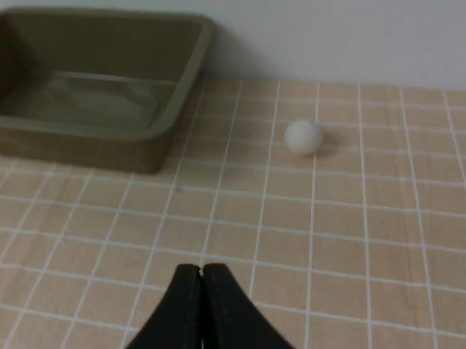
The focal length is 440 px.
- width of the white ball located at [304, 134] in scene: 3.9 cm
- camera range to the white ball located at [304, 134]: 45.7 cm
